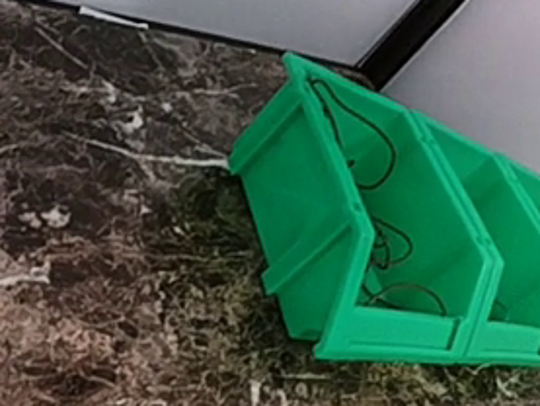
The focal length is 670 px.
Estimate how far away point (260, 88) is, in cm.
54.1
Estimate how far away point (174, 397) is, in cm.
27.6
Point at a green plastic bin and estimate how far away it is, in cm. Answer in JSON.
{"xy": [359, 244], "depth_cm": 31.4}
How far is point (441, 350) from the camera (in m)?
0.36
